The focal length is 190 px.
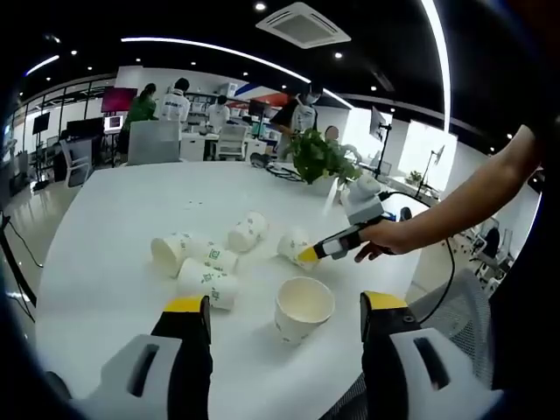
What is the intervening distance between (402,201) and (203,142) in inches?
108.35

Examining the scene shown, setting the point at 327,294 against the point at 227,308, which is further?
the point at 227,308

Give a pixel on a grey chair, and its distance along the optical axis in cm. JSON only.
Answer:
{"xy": [153, 140], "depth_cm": 113.8}

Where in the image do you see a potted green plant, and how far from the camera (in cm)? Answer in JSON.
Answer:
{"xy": [325, 157], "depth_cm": 76.6}

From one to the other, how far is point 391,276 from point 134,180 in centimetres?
100.1

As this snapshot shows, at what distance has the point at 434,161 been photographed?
217.3cm

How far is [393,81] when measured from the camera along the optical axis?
298.6cm

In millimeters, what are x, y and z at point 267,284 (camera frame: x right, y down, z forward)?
(-32, 141, 323)

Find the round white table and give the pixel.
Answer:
(114, 210)

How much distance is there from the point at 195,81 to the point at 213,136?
269.7 cm

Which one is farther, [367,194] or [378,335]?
[367,194]

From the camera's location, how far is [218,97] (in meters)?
3.382

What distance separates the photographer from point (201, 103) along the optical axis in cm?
412.2

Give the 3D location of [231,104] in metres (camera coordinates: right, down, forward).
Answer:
(-1.585, -3.129, 4.750)

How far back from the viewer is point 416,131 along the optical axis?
162.92 inches

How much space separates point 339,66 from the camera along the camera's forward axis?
10.695 feet

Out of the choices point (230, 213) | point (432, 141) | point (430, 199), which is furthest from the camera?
point (432, 141)

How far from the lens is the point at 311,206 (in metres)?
0.730

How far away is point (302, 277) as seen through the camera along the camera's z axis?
221mm

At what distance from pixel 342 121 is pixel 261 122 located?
3.239 meters
